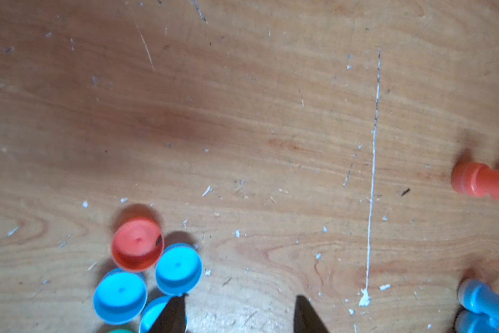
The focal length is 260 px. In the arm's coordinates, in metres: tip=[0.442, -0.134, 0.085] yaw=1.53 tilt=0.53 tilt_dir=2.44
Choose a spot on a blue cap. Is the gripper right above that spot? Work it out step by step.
Blue cap: pixel (179, 265)
Spot straight below the gripper: (200, 246)
Gap right in the picture ≈ -0.013 m
Gap up in the picture ≈ -0.008 m
Picture right, in the arm's axes = (cos(yaw), sin(yaw)) = (cos(1.53), sin(1.53)) = (0.041, 0.999)
Picture up, in the arm's axes = (-sin(yaw), cos(yaw)) = (-0.999, 0.041)
Move = gap right × picture right + gap up × picture up = -0.013 × (0.041, 0.999) + (-0.008) × (-0.999, 0.041) = (0.007, -0.013) m
Target = tip + move = (0.442, -0.134) + (0.007, -0.013) = (0.449, -0.147) m
Length of the move = √(0.007² + (-0.013)²) = 0.015 m
Lined up (within 0.02 m)? 0.015 < 0.02, so yes
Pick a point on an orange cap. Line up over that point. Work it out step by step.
Orange cap: pixel (136, 250)
Spot straight below the gripper: (200, 246)
Gap right in the picture ≈ -0.036 m
Gap up in the picture ≈ 0.003 m
Picture right, in the arm's axes = (cos(yaw), sin(yaw)) = (cos(1.53), sin(1.53)) = (0.041, 0.999)
Picture up, in the arm's axes = (-sin(yaw), cos(yaw)) = (-0.999, 0.041)
Move = gap right × picture right + gap up × picture up = -0.036 × (0.041, 0.999) + 0.003 × (-0.999, 0.041) = (-0.004, -0.036) m
Target = tip + move = (0.442, -0.134) + (-0.004, -0.036) = (0.438, -0.170) m
Length of the move = √((-0.004)² + (-0.036)²) = 0.036 m
Lined up before the move (within 0.02 m)? 0.036 ≥ 0.02, so no
